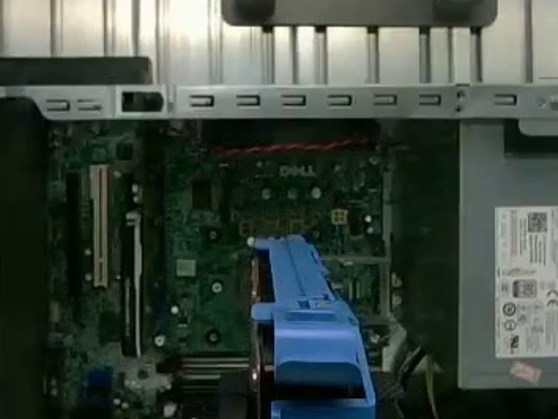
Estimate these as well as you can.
I'd like the distance from the camera to the spot at pixel (x=265, y=404).
A: 13.7 cm
B: 6.7 cm

A: 13.7 cm

the spot at pixel (x=353, y=359) vs the spot at pixel (x=186, y=328), which is further away
A: the spot at pixel (x=353, y=359)
B: the spot at pixel (x=186, y=328)

B: the spot at pixel (x=186, y=328)

Give the 3D distance separating the spot at pixel (x=248, y=273) and the spot at pixel (x=186, y=328).
A: 3.0 cm
B: 6.0 cm

B: 6.0 cm

Tell me how far into the scene the spot at pixel (x=426, y=213) sits, measured from the camera.
A: 19.9 cm
B: 38.2 cm

B: 38.2 cm

Please tell me the depth of the spot at pixel (x=446, y=322) as seen from the camera.
A: 17.6 cm
B: 68.5 cm
C: 34.7 cm

C: 34.7 cm

Is the camera more than 74 cm away from the spot at pixel (x=248, y=273)?
A: Yes
B: No

B: No

